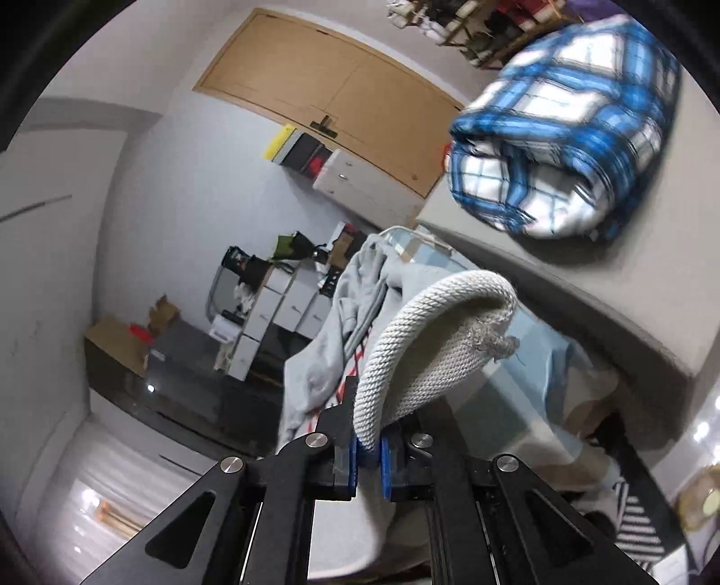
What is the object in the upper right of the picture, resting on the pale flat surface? It is a folded blue, white and black plaid cloth, which resembles a blanket.
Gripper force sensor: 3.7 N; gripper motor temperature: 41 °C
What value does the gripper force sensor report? The gripper force sensor reports 3.7 N.
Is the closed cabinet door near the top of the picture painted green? No, it is light brown.
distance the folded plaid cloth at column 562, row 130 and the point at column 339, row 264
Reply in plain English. About 1.37m.
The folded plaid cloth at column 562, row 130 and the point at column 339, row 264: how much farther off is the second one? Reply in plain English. It's 1.34m deeper.
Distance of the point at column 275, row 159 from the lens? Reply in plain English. Maybe 1.34m.
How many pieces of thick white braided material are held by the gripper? The gripper is holding one piece.
